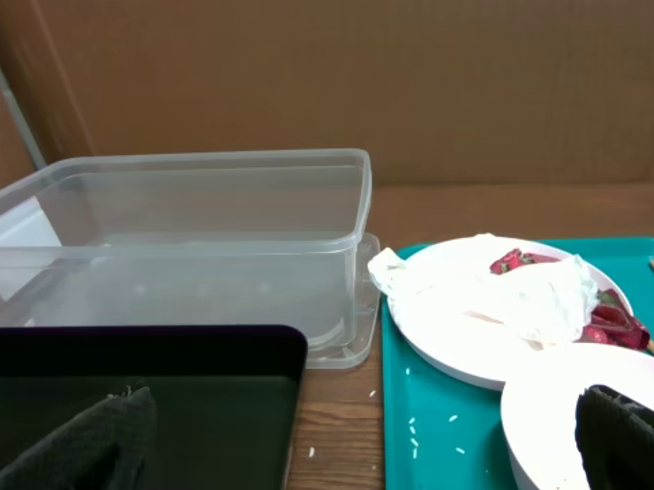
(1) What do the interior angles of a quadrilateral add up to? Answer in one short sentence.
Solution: They add up to 360 degrees.
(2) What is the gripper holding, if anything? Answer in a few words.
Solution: Nothing
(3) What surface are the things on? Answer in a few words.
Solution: A brown wooden table
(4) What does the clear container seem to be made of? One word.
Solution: Plastic
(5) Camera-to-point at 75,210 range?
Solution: 479 mm
